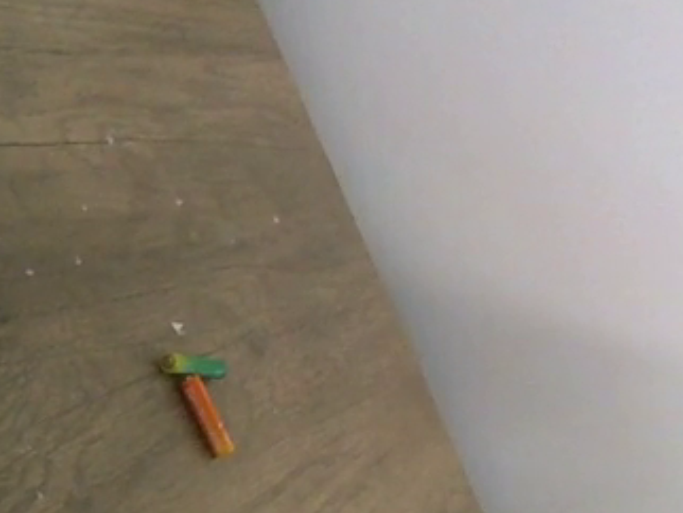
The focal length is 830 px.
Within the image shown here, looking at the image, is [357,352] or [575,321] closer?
[357,352]

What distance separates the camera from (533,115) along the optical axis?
0.720 metres

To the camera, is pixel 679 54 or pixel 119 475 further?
pixel 679 54

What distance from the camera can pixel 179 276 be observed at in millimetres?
454

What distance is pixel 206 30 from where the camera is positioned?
2.039 ft

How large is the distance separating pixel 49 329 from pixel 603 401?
1.718ft

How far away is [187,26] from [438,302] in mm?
324

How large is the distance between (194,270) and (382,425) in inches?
8.45

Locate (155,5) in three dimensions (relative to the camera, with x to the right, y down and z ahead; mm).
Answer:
(-121, -162, 566)

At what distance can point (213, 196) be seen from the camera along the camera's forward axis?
1.729ft

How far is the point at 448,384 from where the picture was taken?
0.762 metres

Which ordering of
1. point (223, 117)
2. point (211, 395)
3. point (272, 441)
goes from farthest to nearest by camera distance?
point (223, 117), point (272, 441), point (211, 395)

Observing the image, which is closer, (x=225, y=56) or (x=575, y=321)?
(x=225, y=56)

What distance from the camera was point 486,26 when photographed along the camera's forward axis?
0.727 meters

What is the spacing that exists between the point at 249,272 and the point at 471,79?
12.36 inches

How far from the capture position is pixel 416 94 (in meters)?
0.751

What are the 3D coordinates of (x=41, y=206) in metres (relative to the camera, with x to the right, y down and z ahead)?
(-0.135, -0.022, 0.381)

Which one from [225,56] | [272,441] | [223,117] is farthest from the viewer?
[225,56]

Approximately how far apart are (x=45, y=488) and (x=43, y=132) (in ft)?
0.580

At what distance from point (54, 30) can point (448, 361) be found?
453mm

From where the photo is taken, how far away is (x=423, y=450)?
65.7 cm

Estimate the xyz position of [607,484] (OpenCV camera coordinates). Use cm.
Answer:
(24.1, 20.6, 72.8)

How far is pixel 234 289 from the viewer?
0.500 metres
